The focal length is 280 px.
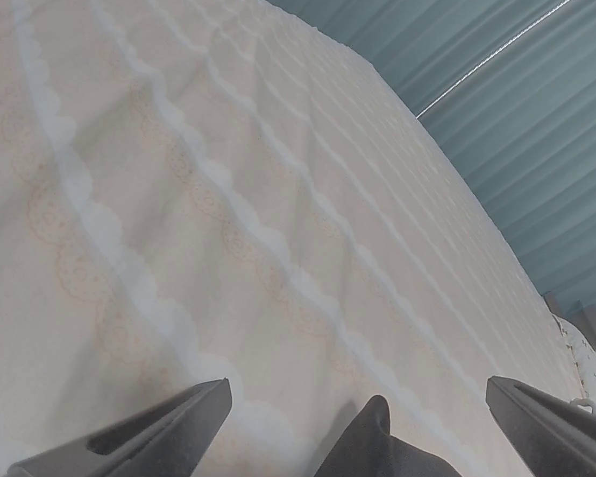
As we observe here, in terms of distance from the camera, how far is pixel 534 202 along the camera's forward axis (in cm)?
112.3

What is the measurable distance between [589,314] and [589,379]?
0.795 m

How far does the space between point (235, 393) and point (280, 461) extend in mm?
34

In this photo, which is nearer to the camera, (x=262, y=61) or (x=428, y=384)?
(x=428, y=384)

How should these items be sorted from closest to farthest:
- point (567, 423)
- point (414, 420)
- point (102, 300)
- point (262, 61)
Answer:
point (567, 423), point (102, 300), point (414, 420), point (262, 61)

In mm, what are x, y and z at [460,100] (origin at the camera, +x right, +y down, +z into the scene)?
(778, -702, 1146)

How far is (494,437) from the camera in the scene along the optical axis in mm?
194

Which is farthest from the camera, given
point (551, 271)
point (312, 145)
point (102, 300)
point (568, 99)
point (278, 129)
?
point (551, 271)

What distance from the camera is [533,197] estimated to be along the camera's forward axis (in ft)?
3.662

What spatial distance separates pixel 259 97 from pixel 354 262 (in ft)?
0.589

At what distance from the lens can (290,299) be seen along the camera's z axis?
0.503 feet

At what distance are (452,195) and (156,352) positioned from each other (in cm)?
70.1

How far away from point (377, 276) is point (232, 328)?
135 mm

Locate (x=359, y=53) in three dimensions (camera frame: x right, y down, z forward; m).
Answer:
(0.288, -1.001, 1.312)

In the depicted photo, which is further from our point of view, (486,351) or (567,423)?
(486,351)

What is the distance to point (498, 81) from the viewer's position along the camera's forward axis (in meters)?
1.008

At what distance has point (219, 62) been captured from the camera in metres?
0.246

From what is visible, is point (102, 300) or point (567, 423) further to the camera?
point (102, 300)

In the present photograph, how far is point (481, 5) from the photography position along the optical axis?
0.893m

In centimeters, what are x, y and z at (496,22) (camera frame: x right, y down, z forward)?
(87.0, -104.7, 89.4)

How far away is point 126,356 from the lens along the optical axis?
0.298 feet

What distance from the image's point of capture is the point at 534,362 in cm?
40.4

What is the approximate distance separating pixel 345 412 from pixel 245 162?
0.549ft
